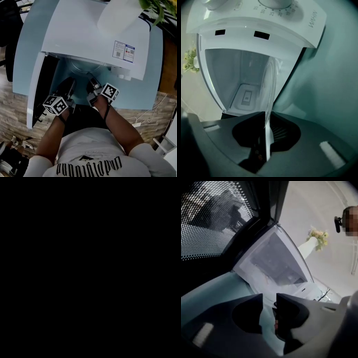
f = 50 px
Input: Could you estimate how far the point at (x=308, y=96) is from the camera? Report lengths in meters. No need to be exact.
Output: 0.08 m
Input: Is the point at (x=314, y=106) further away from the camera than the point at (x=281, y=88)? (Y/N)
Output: N
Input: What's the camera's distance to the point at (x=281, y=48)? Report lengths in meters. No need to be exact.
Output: 0.08 m
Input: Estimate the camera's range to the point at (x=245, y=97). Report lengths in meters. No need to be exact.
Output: 0.35 m
